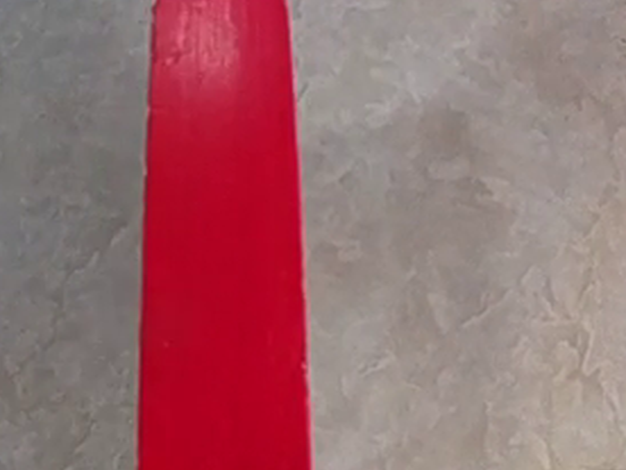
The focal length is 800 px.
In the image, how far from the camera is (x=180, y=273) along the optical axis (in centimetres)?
9.6

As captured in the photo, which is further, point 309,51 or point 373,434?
point 309,51

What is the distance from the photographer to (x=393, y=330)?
1.442 ft

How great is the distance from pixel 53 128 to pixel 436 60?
10.14 inches

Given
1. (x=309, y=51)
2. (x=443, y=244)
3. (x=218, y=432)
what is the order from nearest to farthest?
(x=218, y=432), (x=443, y=244), (x=309, y=51)

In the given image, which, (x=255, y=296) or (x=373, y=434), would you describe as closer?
(x=255, y=296)

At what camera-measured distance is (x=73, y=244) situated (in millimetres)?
474

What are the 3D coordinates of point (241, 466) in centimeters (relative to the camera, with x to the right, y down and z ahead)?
(-0.8, 2.6, 8.8)

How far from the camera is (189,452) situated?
0.289 ft

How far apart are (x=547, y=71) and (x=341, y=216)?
168 mm

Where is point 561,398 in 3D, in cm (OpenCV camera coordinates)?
(13.4, 8.9, 41.6)

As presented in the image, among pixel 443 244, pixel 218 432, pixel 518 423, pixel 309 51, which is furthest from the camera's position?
pixel 309 51

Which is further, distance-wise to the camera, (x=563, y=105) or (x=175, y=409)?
(x=563, y=105)

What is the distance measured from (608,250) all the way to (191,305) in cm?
39.9

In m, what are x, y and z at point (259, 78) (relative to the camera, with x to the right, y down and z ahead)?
(-0.007, -0.021, 0.108)

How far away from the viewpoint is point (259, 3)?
0.369 feet

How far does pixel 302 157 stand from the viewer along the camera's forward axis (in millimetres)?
488

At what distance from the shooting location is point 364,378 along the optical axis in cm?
42.9

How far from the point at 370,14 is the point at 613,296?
0.24 m

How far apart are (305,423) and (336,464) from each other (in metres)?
0.34

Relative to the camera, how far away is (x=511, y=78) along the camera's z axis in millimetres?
501

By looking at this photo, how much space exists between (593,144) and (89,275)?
0.32 metres

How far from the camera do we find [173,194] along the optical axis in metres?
0.10
